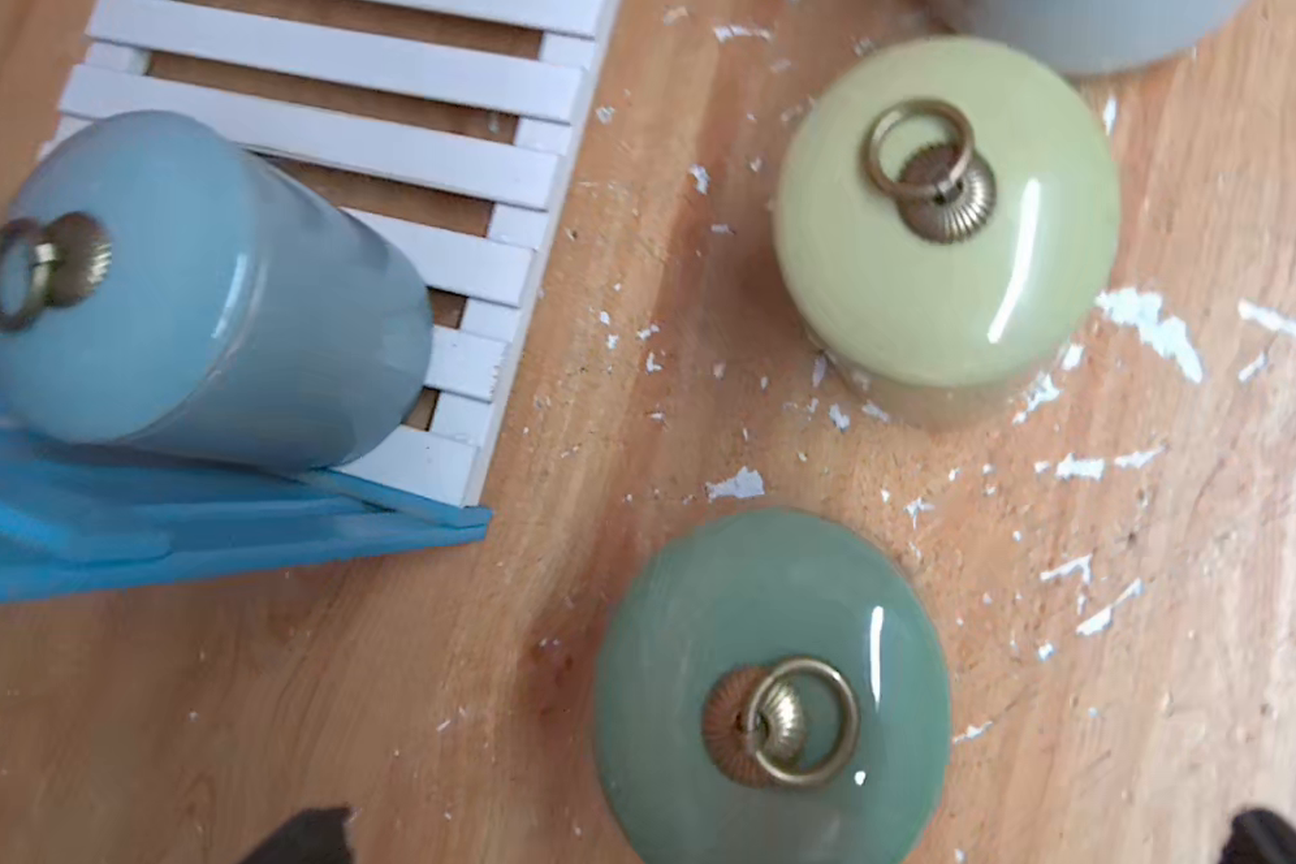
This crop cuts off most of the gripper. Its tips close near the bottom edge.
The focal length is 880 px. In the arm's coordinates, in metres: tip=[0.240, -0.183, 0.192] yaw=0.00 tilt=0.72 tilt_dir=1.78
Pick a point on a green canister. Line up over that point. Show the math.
Green canister: at (770, 675)
Spot straight below the gripper: (849, 722)
Offset right in the image ≈ -0.016 m
Offset up in the image ≈ 0.008 m
Image right, in the arm's axes = (cos(yaw), sin(yaw)) = (cos(0.00), sin(0.00)) = (1.000, 0.000)
Image up, in the arm's axes = (-sin(yaw), cos(yaw)) = (0.000, 1.000)
Move = offset right × image right + offset up × image up = -0.016 × (1.000, 0.000) + 0.008 × (0.000, 1.000) = (-0.016, 0.008) m
New position = tip + move = (0.240, -0.183) + (-0.016, 0.008) = (0.224, -0.175) m
Distance to move = √((-0.016)² + 0.008²) = 0.018 m
Already lined up (within 0.02 m)? 0.018 < 0.02, so yes
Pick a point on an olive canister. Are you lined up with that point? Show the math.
Olive canister: at (953, 188)
Spot straight below the gripper: (849, 722)
Offset right in the image ≈ 0.026 m
Offset up in the image ≈ 0.103 m
Image right, in the arm's axes = (cos(yaw), sin(yaw)) = (cos(0.00), sin(0.00)) = (1.000, 0.000)
Image up, in the arm's axes = (-sin(yaw), cos(yaw)) = (0.000, 1.000)
Move = offset right × image right + offset up × image up = 0.026 × (1.000, 0.000) + 0.103 × (0.000, 1.000) = (0.026, 0.103) m
New position = tip + move = (0.240, -0.183) + (0.026, 0.103) = (0.266, -0.080) m
Distance to move = √(0.026² + 0.103²) = 0.106 m
Lined up (within 0.02 m)? 0.106 ≥ 0.02, so no
